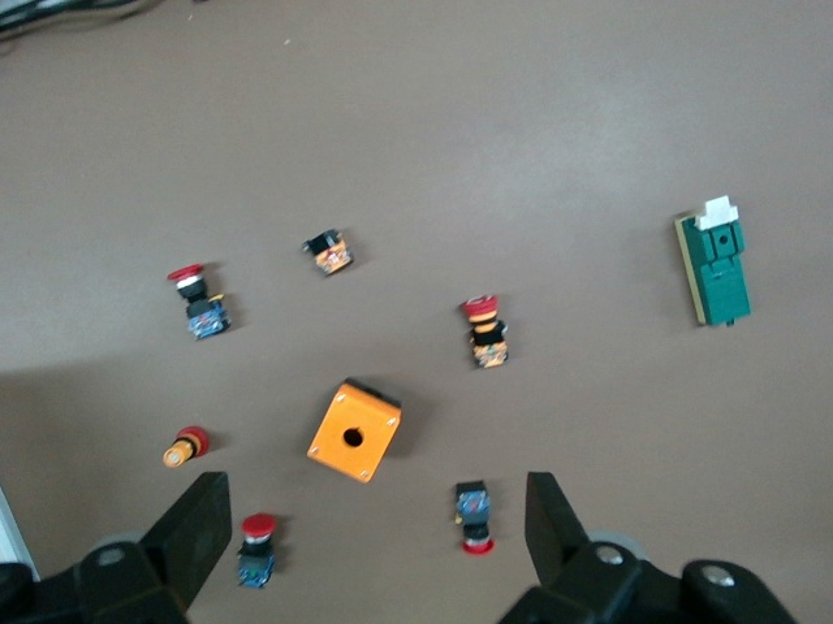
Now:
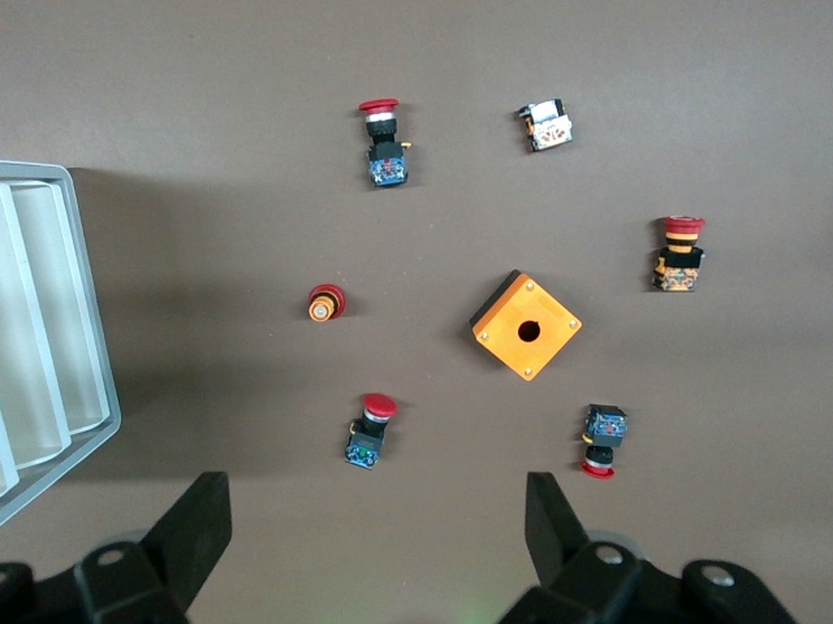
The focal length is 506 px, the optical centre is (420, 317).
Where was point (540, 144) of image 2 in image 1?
[328, 270]
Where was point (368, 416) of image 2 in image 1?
[248, 539]
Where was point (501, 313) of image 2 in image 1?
[323, 427]
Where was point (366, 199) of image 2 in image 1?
[201, 347]
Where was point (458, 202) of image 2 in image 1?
[280, 331]
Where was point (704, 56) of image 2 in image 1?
[455, 158]
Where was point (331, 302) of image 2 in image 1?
[187, 445]
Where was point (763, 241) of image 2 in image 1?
[567, 298]
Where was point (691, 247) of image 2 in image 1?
[496, 323]
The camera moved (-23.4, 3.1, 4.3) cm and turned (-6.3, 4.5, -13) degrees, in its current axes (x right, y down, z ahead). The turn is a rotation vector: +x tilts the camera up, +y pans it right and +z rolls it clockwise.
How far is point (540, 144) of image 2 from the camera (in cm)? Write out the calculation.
In image 1: (328, 270)
Lens distortion: small
Corrected for the turn = (328, 270) rotated by (6.3, -4.5, 13) degrees = (304, 187)
Shift in x = 304 - 540 = -236 px
Pixels from centre = 304 - 420 = -116 px
Depth = (focal length * move right - pixels from centre * move ahead) / shift = (506 * (-23.4) - (-116) * 4.3) / (-236) = (-11840.4 - (-498.8)) / (-236) = -11341.6 / (-236) = 48.1 cm
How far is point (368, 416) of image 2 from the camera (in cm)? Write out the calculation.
In image 1: (248, 539)
Lens distortion: small
Corrected for the turn = (248, 539) rotated by (6.3, -4.5, 13) degrees = (170, 434)
Shift in x = 170 - 368 = -198 px
Pixels from centre = 170 - 420 = -250 px
Depth = (focal length * move right - pixels from centre * move ahead) / shift = (506 * (-23.4) - (-250) * 4.3) / (-198) = (-11840.4 - (-1075)) / (-198) = -10765.4 / (-198) = 54.4 cm
